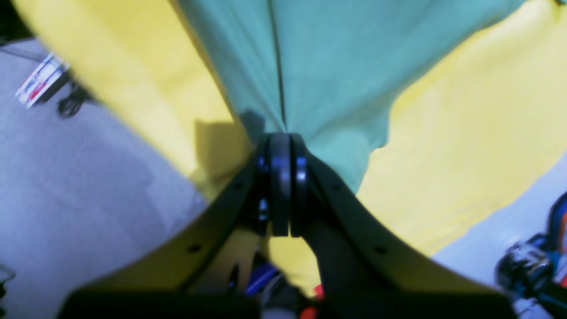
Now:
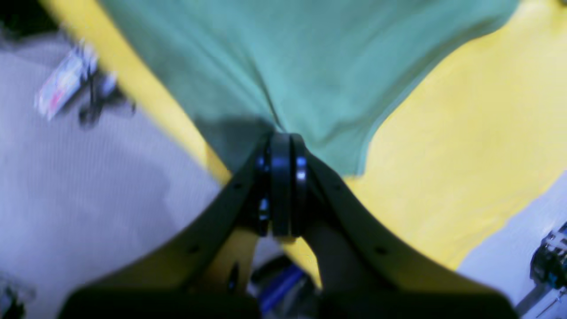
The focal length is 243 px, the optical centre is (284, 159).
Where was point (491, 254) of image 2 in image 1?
[456, 259]
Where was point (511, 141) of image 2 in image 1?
[479, 157]
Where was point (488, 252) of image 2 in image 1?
[453, 257]
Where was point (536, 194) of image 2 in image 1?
[500, 206]
